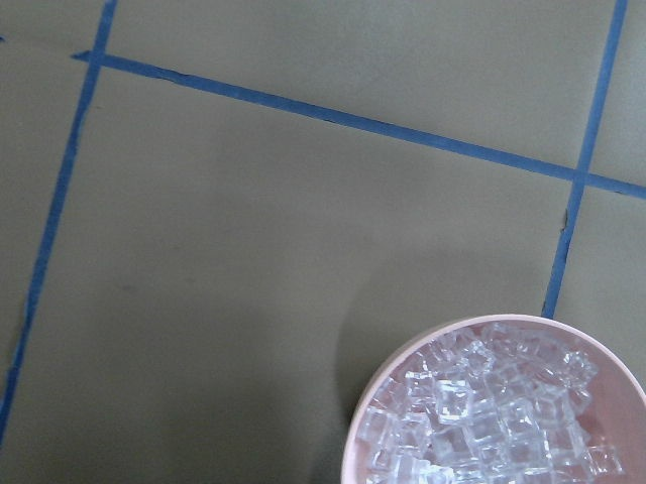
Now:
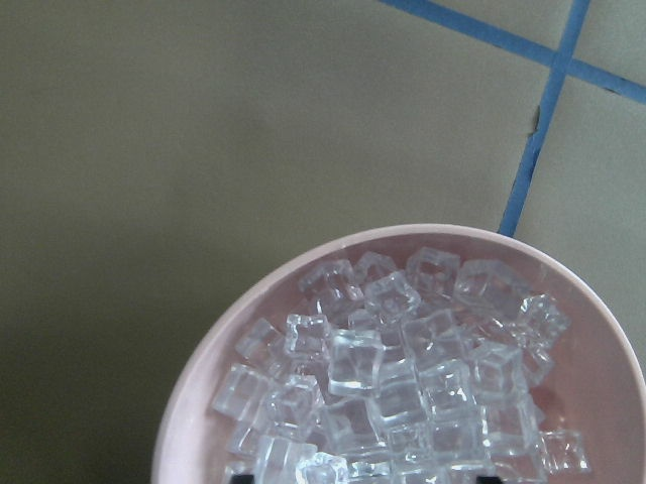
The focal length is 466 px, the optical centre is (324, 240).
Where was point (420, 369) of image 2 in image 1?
[498, 405]
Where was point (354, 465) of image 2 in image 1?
[459, 472]
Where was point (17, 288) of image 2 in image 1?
[216, 359]
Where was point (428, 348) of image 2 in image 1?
[502, 391]
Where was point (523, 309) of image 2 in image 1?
[566, 361]
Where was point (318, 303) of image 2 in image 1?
[424, 363]
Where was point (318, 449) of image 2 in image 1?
[431, 463]
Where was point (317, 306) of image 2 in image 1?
[424, 365]
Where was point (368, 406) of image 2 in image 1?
[465, 432]
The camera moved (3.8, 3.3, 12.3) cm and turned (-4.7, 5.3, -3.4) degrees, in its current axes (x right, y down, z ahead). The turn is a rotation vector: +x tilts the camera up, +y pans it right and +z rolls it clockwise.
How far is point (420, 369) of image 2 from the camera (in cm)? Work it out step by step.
In image 1: (498, 405)
Lens distortion: small
Corrected for the turn = (498, 405) rotated by (4.7, -5.3, 3.4) degrees = (438, 367)
Shift in x = 438 − 420 = 18 px
Pixels from centre = 438 − 324 = 114 px
Depth = (focal length × move right − pixels from centre × move ahead) / shift = (466 × 3.8 − 114 × 12.3) / 18 = (1770.8 − 1402.2) / 18 = 368.6 / 18 = 20.5 cm
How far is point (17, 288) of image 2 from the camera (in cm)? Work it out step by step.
In image 1: (216, 359)
Lens distortion: small
Corrected for the turn = (216, 359) rotated by (4.7, -5.3, 3.4) degrees = (166, 314)
Shift in x = 166 − 17 = 149 px
Pixels from centre = 166 − 324 = -158 px
Depth = (focal length × move right − pixels from centre × move ahead) / shift = (466 × 3.8 − (-158) × 12.3) / 149 = (1770.8 − (-1943.4)) / 149 = 3714.2 / 149 = 24.9 cm
